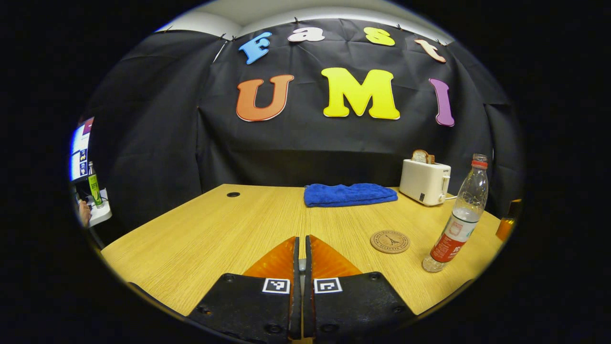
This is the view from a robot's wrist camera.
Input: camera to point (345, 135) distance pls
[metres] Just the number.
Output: 0.576
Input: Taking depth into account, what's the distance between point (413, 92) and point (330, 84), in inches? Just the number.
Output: 15.8
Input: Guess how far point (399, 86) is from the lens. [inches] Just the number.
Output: 19.1
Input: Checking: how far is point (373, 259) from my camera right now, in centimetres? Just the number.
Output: 20.9
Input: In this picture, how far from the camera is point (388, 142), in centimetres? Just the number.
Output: 54.5
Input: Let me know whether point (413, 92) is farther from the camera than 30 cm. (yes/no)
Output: Yes
